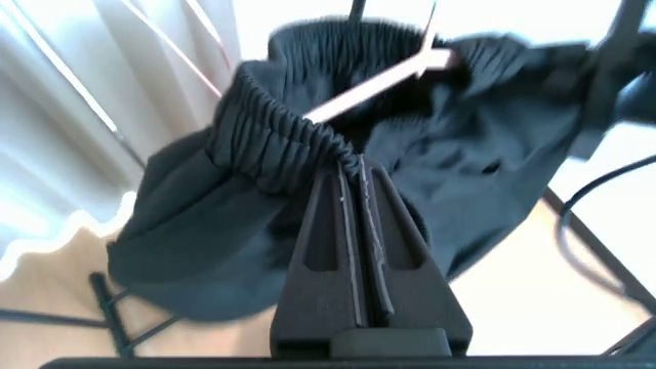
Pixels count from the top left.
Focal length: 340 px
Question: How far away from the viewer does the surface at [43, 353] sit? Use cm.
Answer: Approximately 109.2 cm.

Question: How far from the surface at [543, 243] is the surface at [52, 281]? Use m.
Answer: Somewhere around 1.937 m.

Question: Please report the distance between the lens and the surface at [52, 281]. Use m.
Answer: It's about 1.180 m away.

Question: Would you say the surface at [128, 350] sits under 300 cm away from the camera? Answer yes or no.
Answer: Yes

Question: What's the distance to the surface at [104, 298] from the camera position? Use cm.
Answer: That's 115.1 cm.

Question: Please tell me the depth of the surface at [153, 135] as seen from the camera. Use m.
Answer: 1.076 m.

